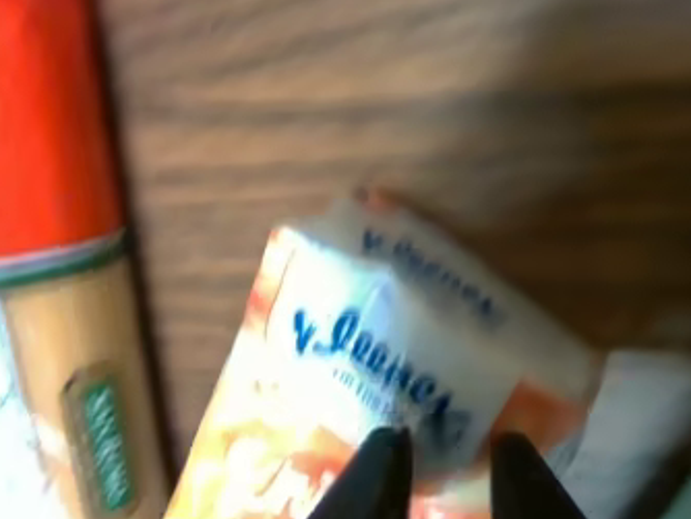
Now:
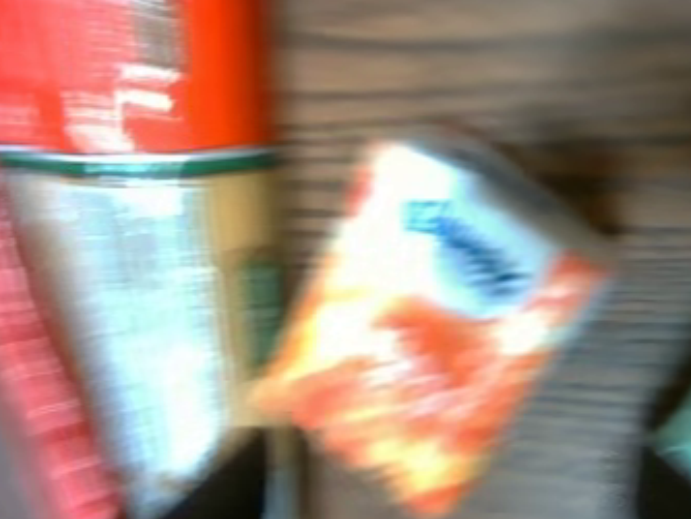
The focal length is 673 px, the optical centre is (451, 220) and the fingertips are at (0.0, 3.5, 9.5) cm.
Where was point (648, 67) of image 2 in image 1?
[575, 136]
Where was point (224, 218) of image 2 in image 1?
[48, 333]
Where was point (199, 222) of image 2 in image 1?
[14, 342]
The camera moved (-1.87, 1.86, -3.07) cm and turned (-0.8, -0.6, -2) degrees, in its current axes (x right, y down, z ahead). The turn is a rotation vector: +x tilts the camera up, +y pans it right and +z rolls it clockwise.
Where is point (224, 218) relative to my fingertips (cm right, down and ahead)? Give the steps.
Match in image 1: (48, 333)
Lens distortion: small
Corrected for the turn = (48, 333) rotated by (0.8, 0.6, 2) degrees = (55, 309)
Disparity in x = 55 − 224 = -169 px
Pixels from centre = 55 − 451 = -396 px
Depth = (focal length × move right − pixels from centre × move ahead) ÷ disparity = (673 × (-1.87) − (-396) × (-3.07)) ÷ (-169) = (-1258.51 − 1215.72) ÷ (-169) = -2474.23 ÷ (-169) = 14.6 cm
Right of the camera = (x − centre x) × depth ÷ focal length = (224 − 451) × 14.6 ÷ 673 = -4.9 cm
Down from the camera = (y − centre y) × depth ÷ focal length = (218 − 220) × 14.6 ÷ 673 = 0.0 cm
From the fingertips = (right, down, depth) − fingertips = (-4.9, 0.0, 14.6) − (0.0, 3.5, 9.5) = (-4.9, -3.5, 5.1) cm
Between the fingers? no
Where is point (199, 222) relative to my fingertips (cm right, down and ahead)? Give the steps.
Match in image 1: (14, 342)
Lens distortion: small
Corrected for the turn = (14, 342) rotated by (0.8, 0.6, 2) degrees = (21, 316)
Disparity in x = 21 − 199 = -178 px
Pixels from centre = 21 − 451 = -430 px
Depth = (focal length × move right − pixels from centre × move ahead) ÷ disparity = (673 × (-1.87) − (-430) × (-3.07)) ÷ (-178) = (-1258.51 − 1320.1) ÷ (-178) = -2578.61 ÷ (-178) = 14.5 cm
Right of the camera = (x − centre x) × depth ÷ focal length = (199 − 451) × 14.5 ÷ 673 = -5.4 cm
Down from the camera = (y − centre y) × depth ÷ focal length = (222 − 220) × 14.5 ÷ 673 = 0.0 cm
From the fingertips = (right, down, depth) − fingertips = (-5.4, 0.0, 14.5) − (0.0, 3.5, 9.5) = (-5.4, -3.5, 5.0) cm
Between the fingers? no
